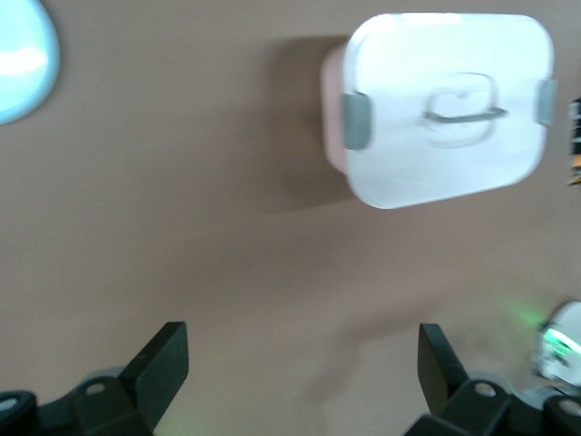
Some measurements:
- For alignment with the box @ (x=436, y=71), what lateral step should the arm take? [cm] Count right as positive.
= 14.8
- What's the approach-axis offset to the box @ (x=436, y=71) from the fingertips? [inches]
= 13.7
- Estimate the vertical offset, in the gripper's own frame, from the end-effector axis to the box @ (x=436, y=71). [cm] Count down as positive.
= -19.1
